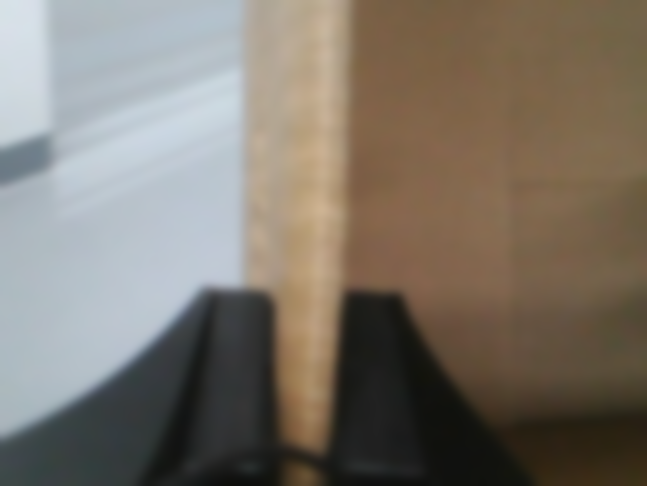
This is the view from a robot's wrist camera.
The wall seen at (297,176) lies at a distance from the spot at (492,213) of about 0.27 m.
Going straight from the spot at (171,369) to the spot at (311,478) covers 0.02 m.
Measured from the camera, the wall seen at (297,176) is 0.09 m away.
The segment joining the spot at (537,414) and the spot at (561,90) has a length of 0.17 m.
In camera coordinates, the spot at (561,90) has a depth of 0.34 m.
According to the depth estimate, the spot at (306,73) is 0.09 m from the camera.
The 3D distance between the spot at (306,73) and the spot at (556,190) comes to 0.29 m.
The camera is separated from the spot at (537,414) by 0.35 m.
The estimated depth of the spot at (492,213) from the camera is 0.35 m.
